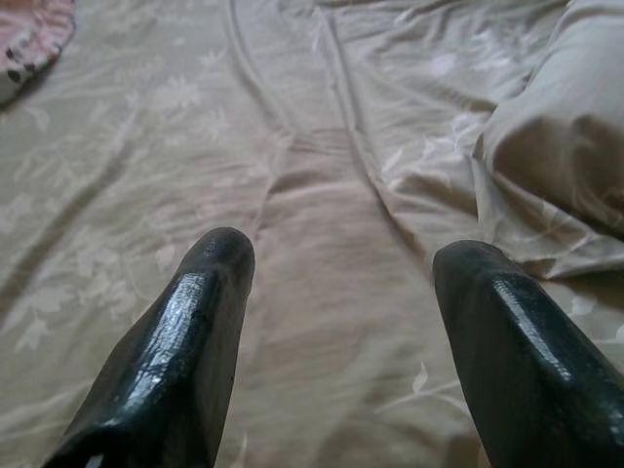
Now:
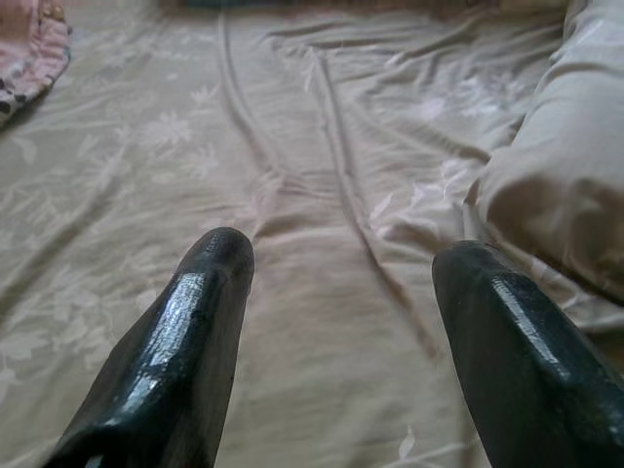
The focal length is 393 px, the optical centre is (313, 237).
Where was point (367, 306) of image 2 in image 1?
[380, 255]
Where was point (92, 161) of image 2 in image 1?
[104, 126]
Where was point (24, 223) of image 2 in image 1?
[43, 188]
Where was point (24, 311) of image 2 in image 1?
[50, 268]
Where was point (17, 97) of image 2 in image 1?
[26, 66]
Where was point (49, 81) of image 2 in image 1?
[56, 50]
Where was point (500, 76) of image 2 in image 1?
[513, 29]
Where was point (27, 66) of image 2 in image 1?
[34, 36]
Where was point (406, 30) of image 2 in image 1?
out of view
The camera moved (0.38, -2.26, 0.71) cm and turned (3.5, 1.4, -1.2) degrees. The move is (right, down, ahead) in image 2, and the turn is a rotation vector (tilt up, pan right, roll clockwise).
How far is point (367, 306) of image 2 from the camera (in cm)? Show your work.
Match in image 1: (380, 255)
Lens distortion: small
With the camera's turn undone = (380, 255) rotated by (-3.5, -1.4, 1.2) degrees = (370, 280)
Shift in y = 280 - 306 = -26 px
Pixels from centre = 280 - 237 = 43 px
Depth = (focal length * move down - pixels from centre * move ahead) / shift = (393 * (-2.26) - 43 * 0.71) / (-26) = (-888.18 - 30.53) / (-26) = -918.71 / (-26) = 35.3 cm
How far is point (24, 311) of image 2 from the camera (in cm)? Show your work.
Match in image 1: (50, 268)
Lens distortion: small
With the camera's turn undone = (50, 268) rotated by (-3.5, -1.4, 1.2) degrees = (33, 287)
Shift in y = 287 - 311 = -24 px
Pixels from centre = 287 - 237 = 50 px
Depth = (focal length * move down - pixels from centre * move ahead) / shift = (393 * (-2.26) - 50 * 0.71) / (-24) = (-888.18 - 35.5) / (-24) = -923.68 / (-24) = 38.5 cm
